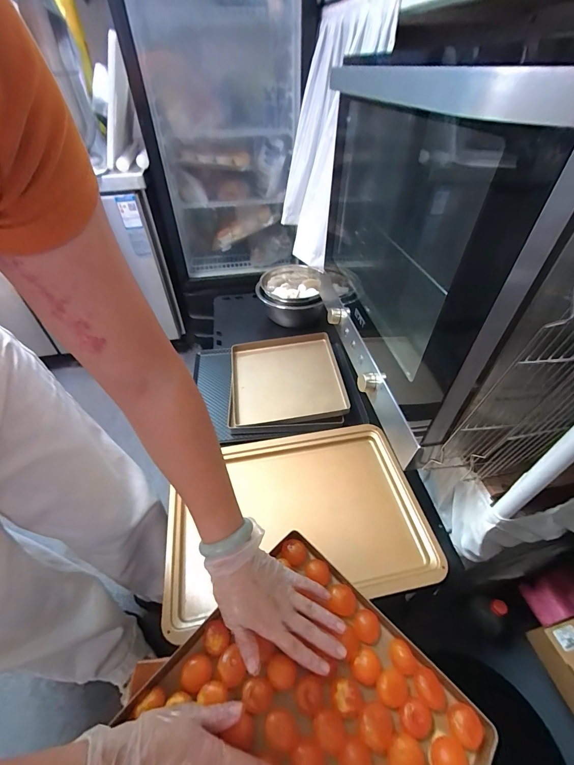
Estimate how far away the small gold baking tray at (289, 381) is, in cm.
85.9
